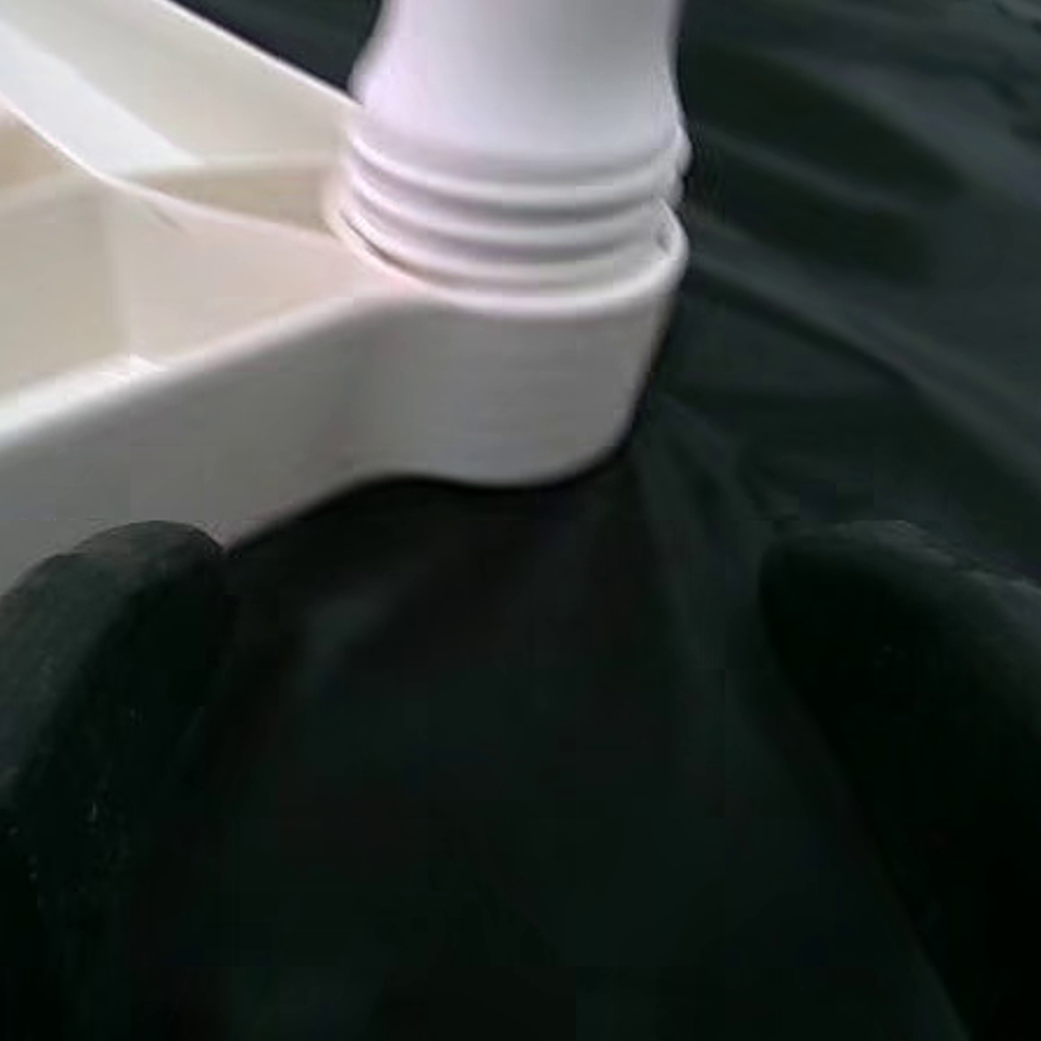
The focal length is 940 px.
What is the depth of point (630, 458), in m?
0.152
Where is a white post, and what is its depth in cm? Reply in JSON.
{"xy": [517, 140], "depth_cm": 10.9}
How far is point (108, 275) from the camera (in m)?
0.153
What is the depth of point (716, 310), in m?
0.192
